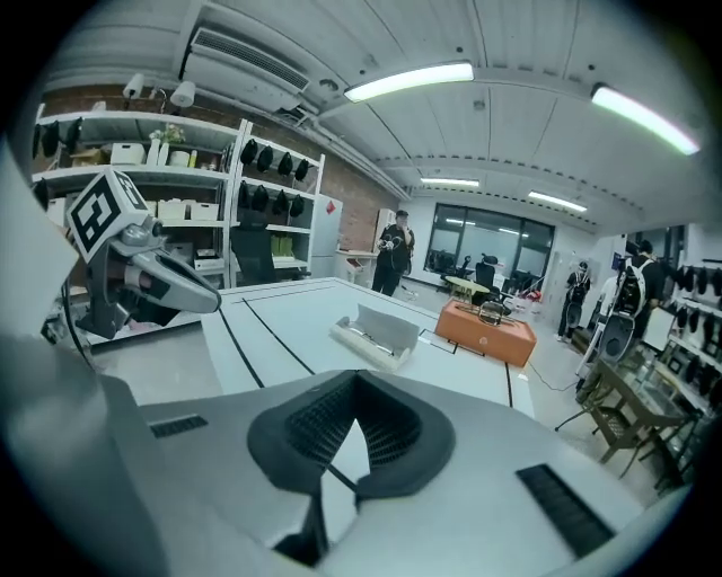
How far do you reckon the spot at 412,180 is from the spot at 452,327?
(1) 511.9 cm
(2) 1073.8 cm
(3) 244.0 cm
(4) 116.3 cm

1

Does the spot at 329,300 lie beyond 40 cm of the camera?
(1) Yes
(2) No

1

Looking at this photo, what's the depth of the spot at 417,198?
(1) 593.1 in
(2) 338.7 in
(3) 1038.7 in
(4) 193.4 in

4

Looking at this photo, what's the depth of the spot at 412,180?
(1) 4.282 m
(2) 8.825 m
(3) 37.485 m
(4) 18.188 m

1

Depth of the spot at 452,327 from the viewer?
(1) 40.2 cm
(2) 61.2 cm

1

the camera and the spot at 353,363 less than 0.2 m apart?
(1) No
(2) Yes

1

